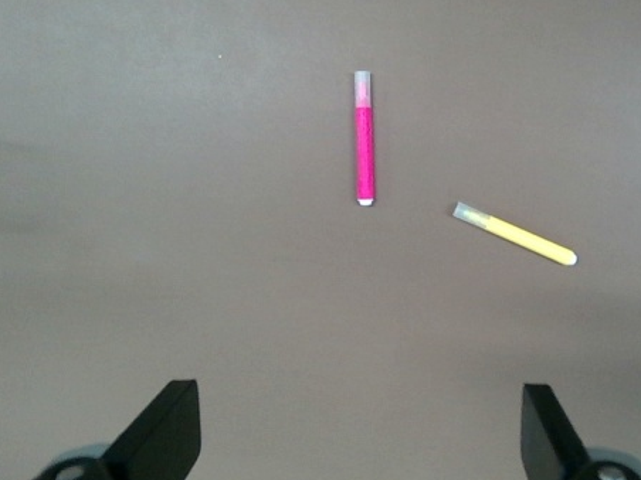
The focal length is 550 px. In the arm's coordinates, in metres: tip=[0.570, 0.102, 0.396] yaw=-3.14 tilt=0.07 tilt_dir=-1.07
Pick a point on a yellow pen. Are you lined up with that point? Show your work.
Yellow pen: at (464, 213)
Spot straight below the gripper: (402, 234)
Error right in the image ≈ 0.063 m
Error up in the image ≈ 0.022 m
Image right, in the arm's axes = (cos(yaw), sin(yaw)) = (cos(-3.14), sin(-3.14)) = (-1.000, -0.002)
Image up, in the arm's axes = (-sin(yaw), cos(yaw)) = (0.002, -1.000)
Move = error right × image right + error up × image up = 0.063 × (-1.000, -0.002) + 0.022 × (0.002, -1.000) = (-0.063, -0.022) m
New position = tip + move = (0.570, 0.102) + (-0.063, -0.022) = (0.507, 0.080) m
Length of the move = √((-0.063)² + (-0.022)²) = 0.067 m
Lined up (within 0.02 m)? 0.067 ≥ 0.02, so no
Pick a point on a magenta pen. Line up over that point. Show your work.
Magenta pen: at (363, 78)
Spot straight below the gripper: (402, 234)
Error right in the image ≈ -0.037 m
Error up in the image ≈ 0.158 m
Image right, in the arm's axes = (cos(yaw), sin(yaw)) = (cos(-3.14), sin(-3.14)) = (-1.000, -0.002)
Image up, in the arm's axes = (-sin(yaw), cos(yaw)) = (0.002, -1.000)
Move = error right × image right + error up × image up = -0.037 × (-1.000, -0.002) + 0.158 × (0.002, -1.000) = (0.037, -0.158) m
New position = tip + move = (0.570, 0.102) + (0.037, -0.158) = (0.607, -0.056) m
Length of the move = √(0.037² + (-0.158)²) = 0.162 m
Lined up to begin with (within 0.02 m)? 0.162 ≥ 0.02, so no
